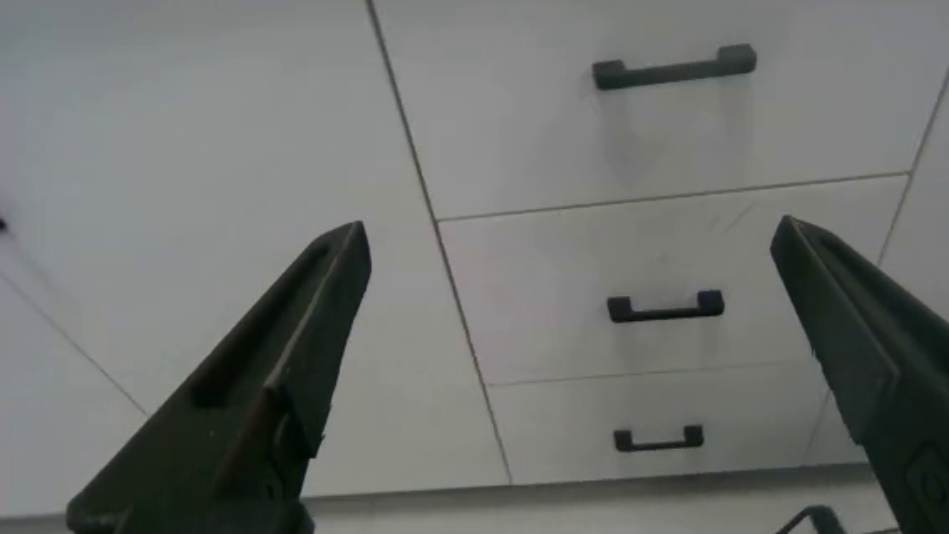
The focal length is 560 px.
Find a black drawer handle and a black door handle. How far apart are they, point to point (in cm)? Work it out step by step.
Black drawer handle: at (733, 62), depth ≈ 33.6 cm
Black door handle: at (620, 305), depth ≈ 48.7 cm
Offset across the image ≈ 16.6 cm
Depth offset = 48.7 - 33.6 = 15.1 cm
Straight-line distance = sqrt(offset across the image^2 + depth offset^2) = sqrt(16.6^2 + 15.1^2) = 22.4 cm
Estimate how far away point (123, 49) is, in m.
0.338
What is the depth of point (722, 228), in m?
0.443
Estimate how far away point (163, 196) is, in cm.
41.3
